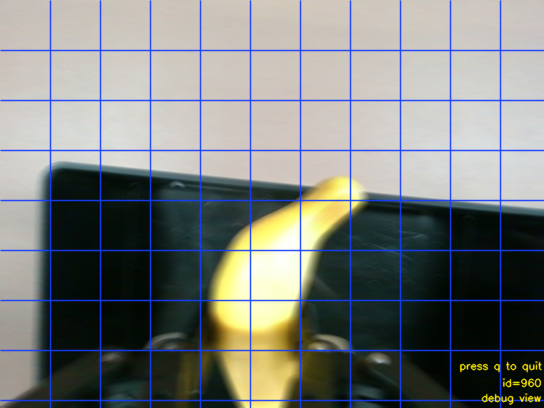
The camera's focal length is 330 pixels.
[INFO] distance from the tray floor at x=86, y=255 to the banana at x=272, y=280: 16.7 cm.
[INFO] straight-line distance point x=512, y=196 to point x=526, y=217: 10.4 cm.
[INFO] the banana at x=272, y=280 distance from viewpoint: 14.0 cm.
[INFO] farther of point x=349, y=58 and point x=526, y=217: Point x=349, y=58.
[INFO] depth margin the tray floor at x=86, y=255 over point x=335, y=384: 14.4 cm.
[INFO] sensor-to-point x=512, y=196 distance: 28.3 cm.
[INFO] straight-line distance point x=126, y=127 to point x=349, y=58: 20.3 cm.
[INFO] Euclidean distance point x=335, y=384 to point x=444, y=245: 23.5 cm.
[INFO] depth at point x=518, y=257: 24.0 cm.
